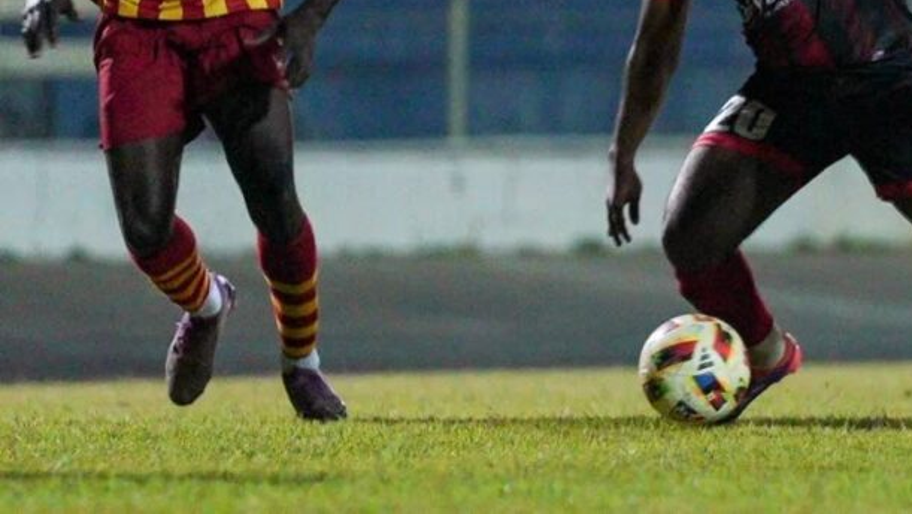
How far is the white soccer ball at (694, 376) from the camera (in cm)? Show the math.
Opposite edges: (637, 369), (750, 369)
True size ≈ 30.8 cm
Apparent size = 750 − 637 = 113 px
Focal length ≈ 5990 px
Distance from the camera = focal length × true size ÷ apparent size = 5990 × 30.8 ÷ 113 = 1632.7 cm
